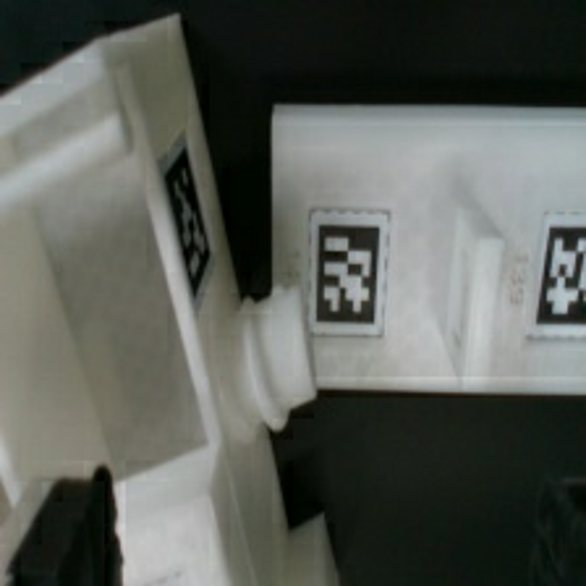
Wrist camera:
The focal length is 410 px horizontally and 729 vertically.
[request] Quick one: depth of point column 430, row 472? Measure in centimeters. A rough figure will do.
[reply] approximately 17 centimeters
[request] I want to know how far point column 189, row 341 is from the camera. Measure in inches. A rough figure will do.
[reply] approximately 4 inches
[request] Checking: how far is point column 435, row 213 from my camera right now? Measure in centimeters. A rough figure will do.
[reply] approximately 13 centimeters
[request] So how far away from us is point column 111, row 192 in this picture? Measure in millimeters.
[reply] approximately 142 millimeters
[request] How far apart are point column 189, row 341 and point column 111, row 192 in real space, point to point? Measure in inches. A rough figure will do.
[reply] approximately 2 inches
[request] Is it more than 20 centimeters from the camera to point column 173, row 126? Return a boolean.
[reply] false
